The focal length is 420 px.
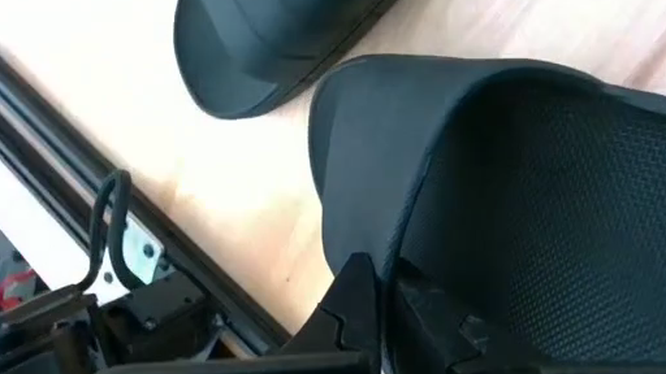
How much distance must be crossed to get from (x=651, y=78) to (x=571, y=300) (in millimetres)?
87

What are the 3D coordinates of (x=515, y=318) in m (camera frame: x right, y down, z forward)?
(0.068, 0.049, 0.153)

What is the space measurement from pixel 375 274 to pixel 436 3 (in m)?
0.14

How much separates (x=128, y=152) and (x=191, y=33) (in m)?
0.13

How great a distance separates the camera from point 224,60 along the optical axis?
22.2 centimetres

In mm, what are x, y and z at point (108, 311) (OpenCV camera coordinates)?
(-120, 66, 225)

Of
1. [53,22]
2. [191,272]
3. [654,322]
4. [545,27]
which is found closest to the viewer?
[654,322]

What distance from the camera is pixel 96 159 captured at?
1.081 ft

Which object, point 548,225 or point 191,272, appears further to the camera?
point 191,272

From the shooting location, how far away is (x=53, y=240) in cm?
38.9

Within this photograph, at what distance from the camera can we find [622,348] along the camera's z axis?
0.14 m

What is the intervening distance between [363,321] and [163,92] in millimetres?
261

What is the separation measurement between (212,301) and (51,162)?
199mm

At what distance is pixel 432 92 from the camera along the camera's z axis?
100mm

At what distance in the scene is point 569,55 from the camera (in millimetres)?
163

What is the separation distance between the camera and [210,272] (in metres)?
0.28

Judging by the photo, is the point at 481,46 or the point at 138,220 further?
the point at 138,220

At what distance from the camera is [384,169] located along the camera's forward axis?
0.11 m

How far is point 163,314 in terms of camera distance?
0.24 meters

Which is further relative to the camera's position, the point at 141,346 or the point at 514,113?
the point at 141,346

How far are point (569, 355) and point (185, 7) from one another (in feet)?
0.79

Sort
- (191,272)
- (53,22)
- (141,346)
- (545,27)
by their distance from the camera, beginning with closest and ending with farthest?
(545,27)
(141,346)
(191,272)
(53,22)

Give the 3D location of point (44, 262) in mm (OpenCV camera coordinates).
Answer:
(-279, 74, 410)
